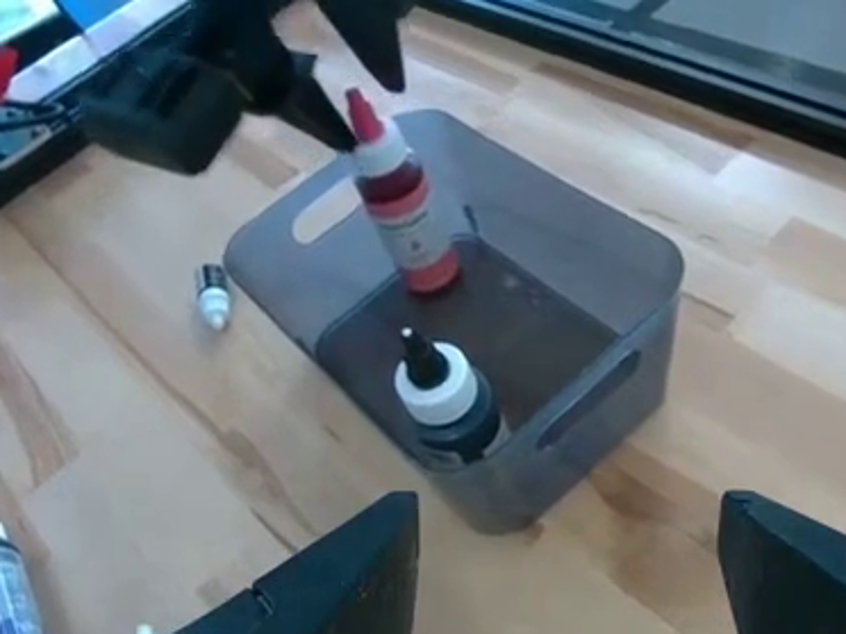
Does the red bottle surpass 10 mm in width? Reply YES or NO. YES
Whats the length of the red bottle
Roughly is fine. 116 mm
